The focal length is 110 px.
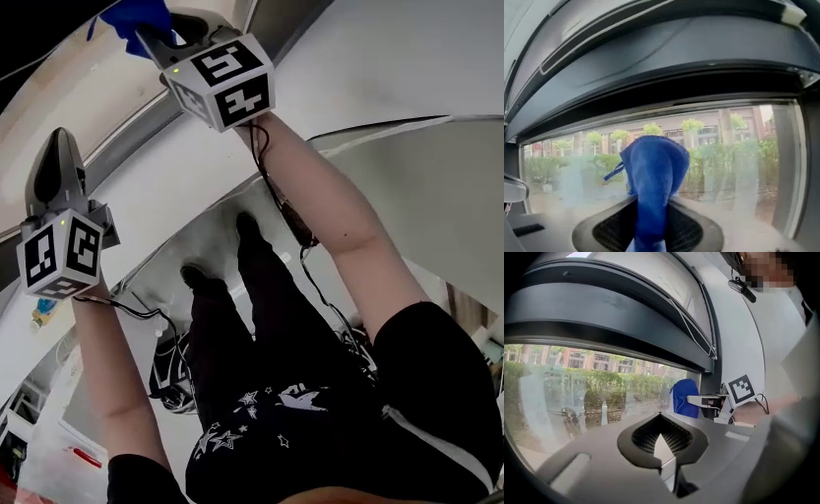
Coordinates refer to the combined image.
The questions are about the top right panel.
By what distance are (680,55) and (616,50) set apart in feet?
0.225

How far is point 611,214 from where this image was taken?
5.4cm

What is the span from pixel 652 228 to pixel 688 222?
0.033 meters

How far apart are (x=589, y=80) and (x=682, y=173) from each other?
0.434ft

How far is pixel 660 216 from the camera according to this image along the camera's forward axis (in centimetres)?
6.9

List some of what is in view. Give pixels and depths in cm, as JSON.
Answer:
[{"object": "blue cloth", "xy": [653, 164], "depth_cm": 8.9}]

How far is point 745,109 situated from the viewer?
15.9 centimetres

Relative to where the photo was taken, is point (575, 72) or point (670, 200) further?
point (575, 72)

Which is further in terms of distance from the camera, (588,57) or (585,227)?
(588,57)

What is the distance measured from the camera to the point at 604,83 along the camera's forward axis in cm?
9.6

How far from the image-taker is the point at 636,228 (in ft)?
0.230

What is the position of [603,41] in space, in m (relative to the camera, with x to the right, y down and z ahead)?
(-0.066, -0.103, 0.109)

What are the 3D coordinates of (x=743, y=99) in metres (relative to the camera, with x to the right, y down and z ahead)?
(0.110, -0.038, 0.136)

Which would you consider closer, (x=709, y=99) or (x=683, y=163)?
(x=683, y=163)

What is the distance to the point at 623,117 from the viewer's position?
17.3 cm

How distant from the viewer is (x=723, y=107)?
0.514ft

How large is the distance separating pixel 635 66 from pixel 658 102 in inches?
2.28

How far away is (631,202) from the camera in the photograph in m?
0.074
